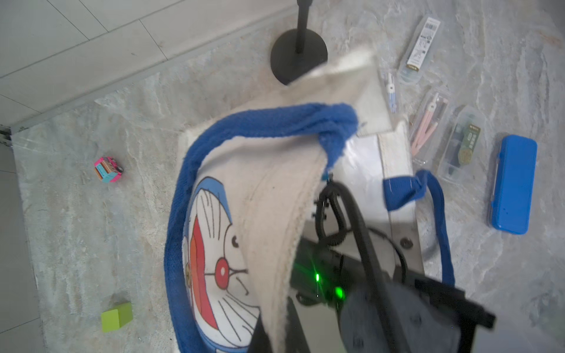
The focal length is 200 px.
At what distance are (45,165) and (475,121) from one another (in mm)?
828

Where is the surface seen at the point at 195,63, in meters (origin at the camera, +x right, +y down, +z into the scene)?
(-0.166, -0.229, 0.407)

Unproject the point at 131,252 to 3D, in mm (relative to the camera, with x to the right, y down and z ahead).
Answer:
(-263, 120, 359)

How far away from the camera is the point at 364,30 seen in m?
0.40

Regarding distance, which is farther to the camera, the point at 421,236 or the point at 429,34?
the point at 429,34

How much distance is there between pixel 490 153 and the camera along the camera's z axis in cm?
35.4

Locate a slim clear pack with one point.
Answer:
[420, 51]

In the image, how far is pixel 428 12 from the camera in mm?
397

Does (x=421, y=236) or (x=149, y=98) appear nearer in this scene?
(x=421, y=236)

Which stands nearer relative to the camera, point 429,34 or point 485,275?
point 485,275

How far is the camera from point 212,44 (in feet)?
1.35

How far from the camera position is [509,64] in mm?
375

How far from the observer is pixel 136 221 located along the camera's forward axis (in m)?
0.37

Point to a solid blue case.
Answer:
(515, 185)

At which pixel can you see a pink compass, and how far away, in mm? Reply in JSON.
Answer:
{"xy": [427, 128], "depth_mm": 360}

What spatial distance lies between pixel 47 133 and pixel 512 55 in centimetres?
92.6

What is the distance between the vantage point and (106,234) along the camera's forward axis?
0.37m

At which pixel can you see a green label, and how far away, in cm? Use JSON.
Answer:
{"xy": [472, 136], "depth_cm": 35.7}

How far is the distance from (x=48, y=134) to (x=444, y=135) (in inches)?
30.35

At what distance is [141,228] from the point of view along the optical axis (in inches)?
14.36

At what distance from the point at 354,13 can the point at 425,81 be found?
0.19 metres
